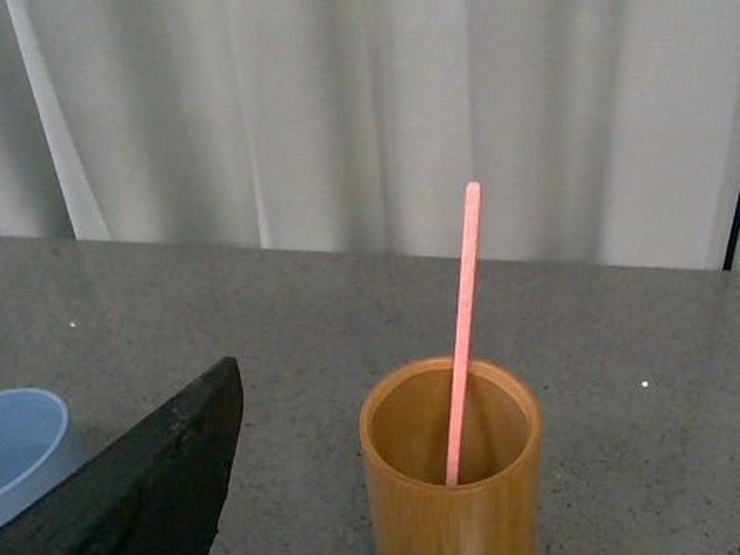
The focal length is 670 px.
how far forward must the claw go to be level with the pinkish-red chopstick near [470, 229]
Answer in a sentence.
Moving straight along its axis, the tool tip reaches the level of the pinkish-red chopstick near [470, 229] after 185mm.
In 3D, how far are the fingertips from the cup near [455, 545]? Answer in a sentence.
The gap from the gripper tips to the cup near [455, 545] is around 205mm.
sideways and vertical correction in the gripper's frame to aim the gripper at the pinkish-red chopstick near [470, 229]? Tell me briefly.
Move the gripper 2mm right and 82mm down.
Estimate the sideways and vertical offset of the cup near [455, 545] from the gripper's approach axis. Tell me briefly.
The gripper should go 5mm left and 181mm down.
